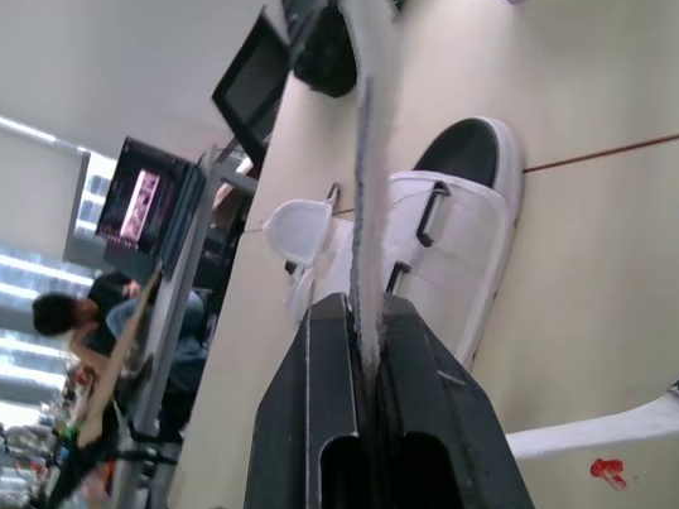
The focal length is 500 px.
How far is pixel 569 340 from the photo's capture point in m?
0.200

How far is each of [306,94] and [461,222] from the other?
1.481ft

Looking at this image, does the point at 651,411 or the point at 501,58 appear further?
the point at 501,58

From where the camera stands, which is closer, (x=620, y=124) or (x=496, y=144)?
(x=620, y=124)

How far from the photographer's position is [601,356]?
18.5 cm

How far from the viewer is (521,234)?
0.786ft

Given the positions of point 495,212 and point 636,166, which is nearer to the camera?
point 636,166

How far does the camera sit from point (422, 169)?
31.5cm

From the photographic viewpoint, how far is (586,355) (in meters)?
0.191

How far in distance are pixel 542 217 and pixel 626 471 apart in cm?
11.4

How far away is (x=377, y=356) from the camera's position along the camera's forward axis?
0.069 meters

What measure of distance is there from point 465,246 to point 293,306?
18.3 cm

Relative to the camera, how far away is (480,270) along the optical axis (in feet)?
0.825

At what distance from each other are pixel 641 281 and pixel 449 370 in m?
0.149

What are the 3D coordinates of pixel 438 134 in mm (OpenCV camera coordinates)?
(64, -78, 327)

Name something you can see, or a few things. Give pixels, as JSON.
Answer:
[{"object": "strap", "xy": [367, 118]}]

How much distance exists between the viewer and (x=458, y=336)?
24.8cm

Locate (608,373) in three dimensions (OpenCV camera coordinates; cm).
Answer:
(9.9, 4.4, 18.0)
